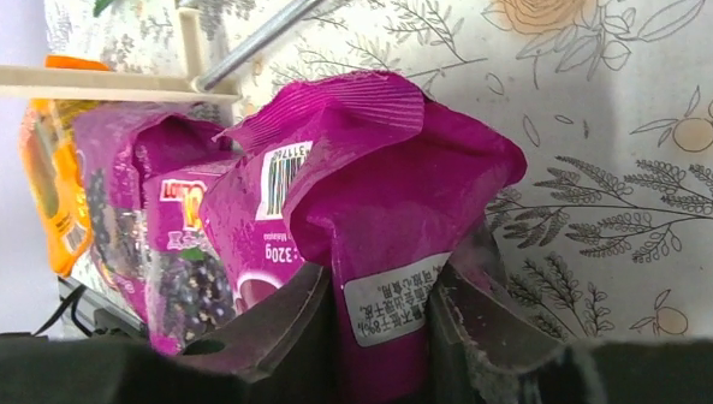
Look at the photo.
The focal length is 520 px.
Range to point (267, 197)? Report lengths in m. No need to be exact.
The depth is 0.15m.

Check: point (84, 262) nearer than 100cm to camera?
Yes.

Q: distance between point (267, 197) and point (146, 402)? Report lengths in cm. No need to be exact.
It comes to 12cm.

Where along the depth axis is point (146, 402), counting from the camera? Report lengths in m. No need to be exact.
Looks like 0.03m.

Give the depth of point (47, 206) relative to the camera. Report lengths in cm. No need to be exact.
51cm or so.

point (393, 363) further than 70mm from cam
Yes.

